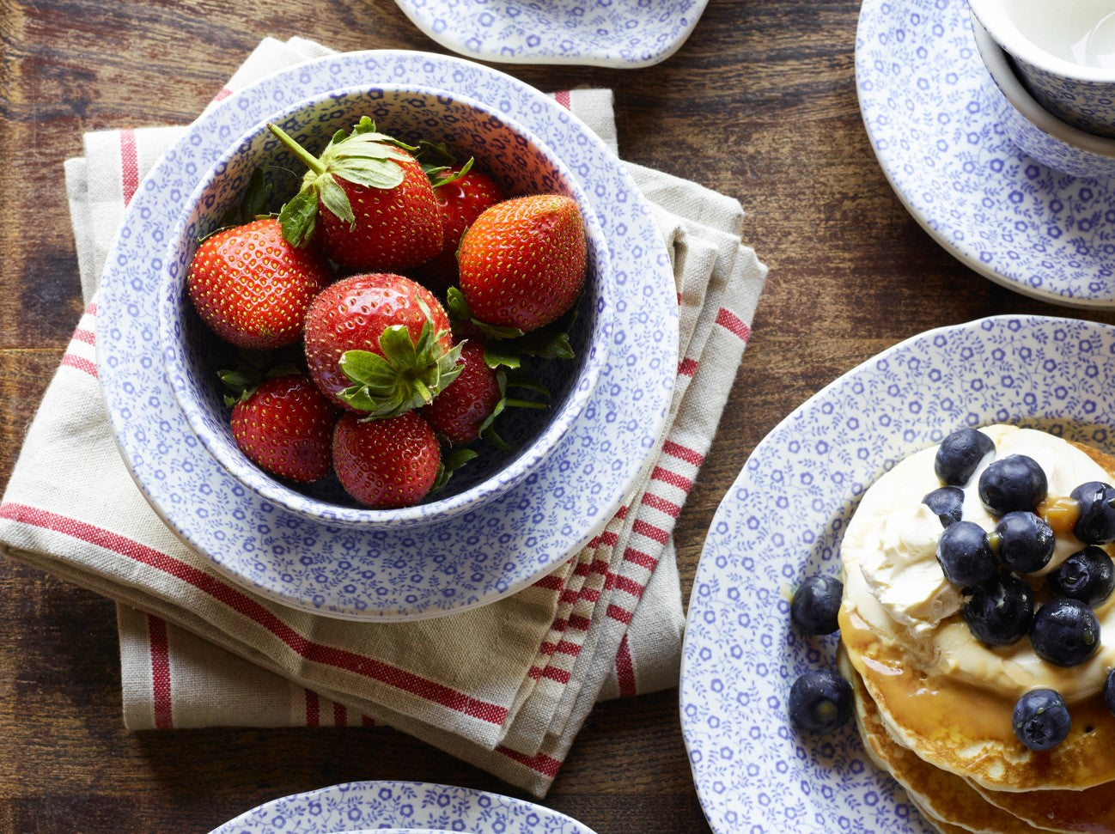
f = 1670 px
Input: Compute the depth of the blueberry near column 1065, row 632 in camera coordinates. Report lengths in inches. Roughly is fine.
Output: 20 inches
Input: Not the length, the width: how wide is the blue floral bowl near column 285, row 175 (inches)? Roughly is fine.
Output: 5 inches
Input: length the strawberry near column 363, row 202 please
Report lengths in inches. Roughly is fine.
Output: 2 inches
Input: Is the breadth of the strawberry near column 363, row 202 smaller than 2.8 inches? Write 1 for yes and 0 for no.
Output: 1
